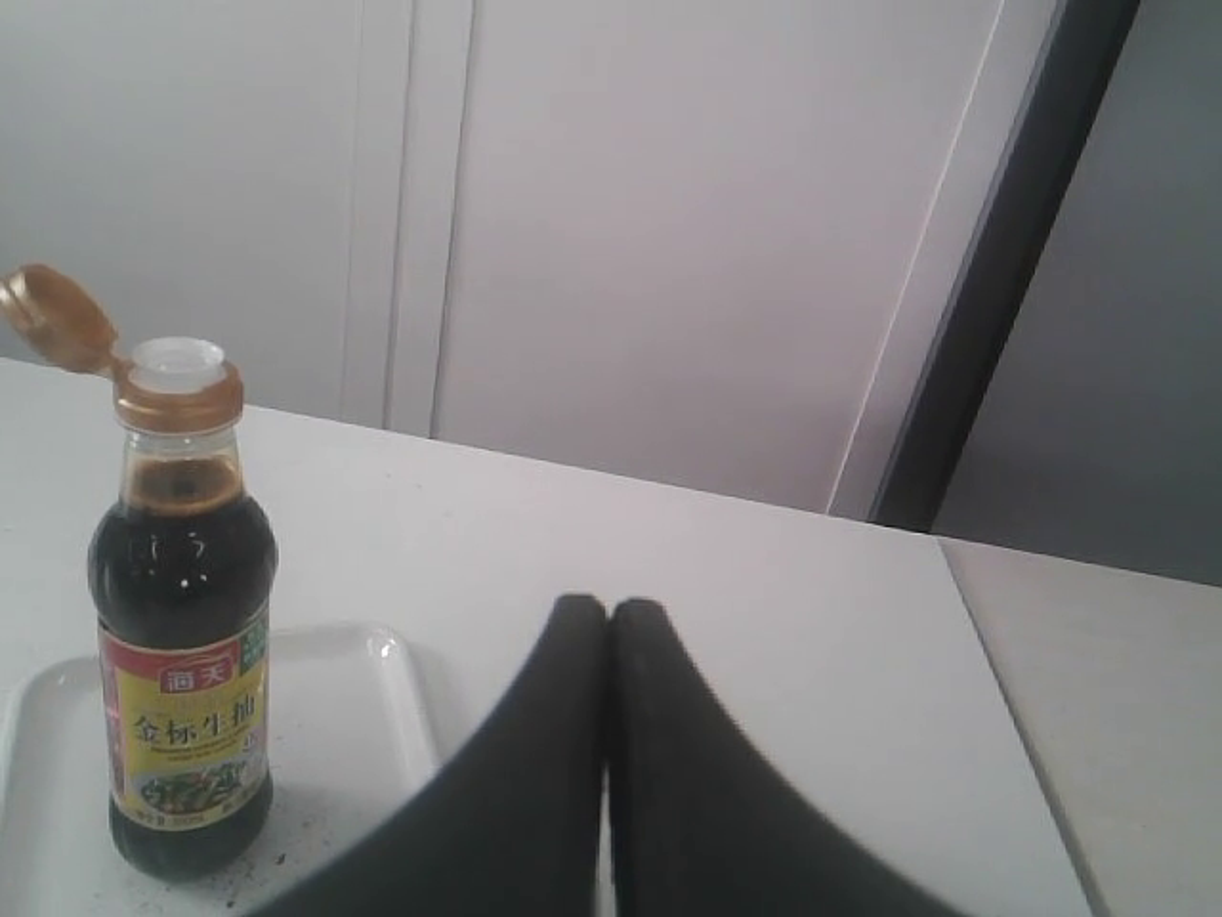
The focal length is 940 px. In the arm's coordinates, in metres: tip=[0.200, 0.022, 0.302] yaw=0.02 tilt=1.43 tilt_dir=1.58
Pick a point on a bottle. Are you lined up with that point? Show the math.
Bottle: pixel (184, 637)
Going straight down, the gripper lands: below the picture
Error right in the picture ≈ -0.136 m
Error up in the picture ≈ 0.181 m
Picture right, in the arm's axes = (cos(yaw), sin(yaw)) = (cos(0.02), sin(0.02)) = (1.000, 0.020)
Picture up, in the arm's axes = (-sin(yaw), cos(yaw)) = (-0.020, 1.000)
Move = error right × picture right + error up × picture up = -0.136 × (1.000, 0.020) + 0.181 × (-0.020, 1.000) = (-0.140, 0.178) m
Target = tip + move = (0.200, 0.022) + (-0.140, 0.178) = (0.060, 0.200) m
Distance to move = √((-0.140)² + 0.178²) = 0.226 m
Lined up (within 0.02 m)? 0.226 ≥ 0.02, so no
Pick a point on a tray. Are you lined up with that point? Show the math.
Tray: pixel (354, 717)
Going straight down, the gripper lands: below the picture
Error right in the picture ≈ -0.097 m
Error up in the picture ≈ 0.278 m
Picture right, in the arm's axes = (cos(yaw), sin(yaw)) = (cos(0.02), sin(0.02)) = (1.000, 0.020)
Picture up, in the arm's axes = (-sin(yaw), cos(yaw)) = (-0.020, 1.000)
Move = error right × picture right + error up × picture up = -0.097 × (1.000, 0.020) + 0.278 × (-0.020, 1.000) = (-0.103, 0.276) m
Target = tip + move = (0.200, 0.022) + (-0.103, 0.276) = (0.097, 0.298) m
Distance to move = √((-0.103)² + 0.276²) = 0.295 m
Lined up (within 0.02 m)? 0.295 ≥ 0.02, so no
